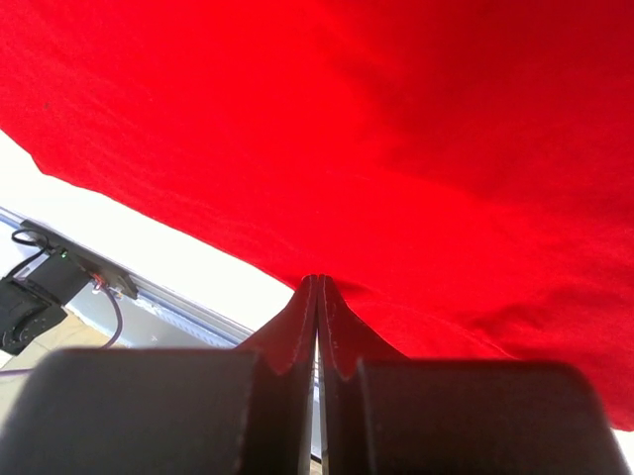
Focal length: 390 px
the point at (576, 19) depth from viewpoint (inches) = 4.5
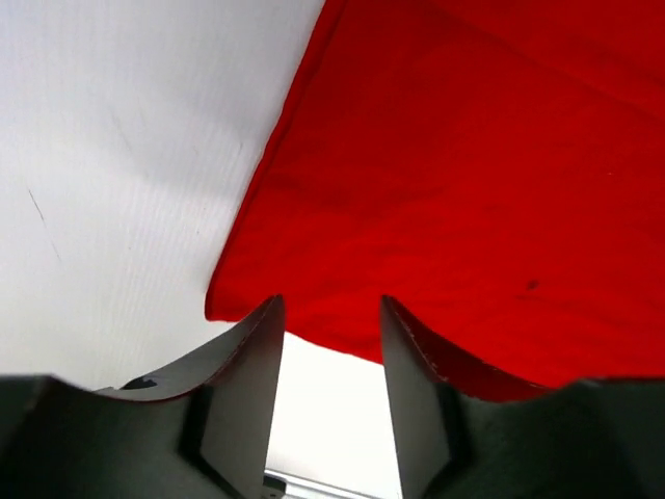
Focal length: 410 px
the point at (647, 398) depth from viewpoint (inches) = 1.3
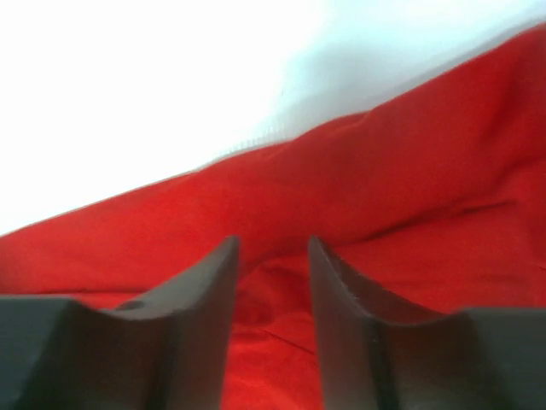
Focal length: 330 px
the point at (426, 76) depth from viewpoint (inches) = 6.3
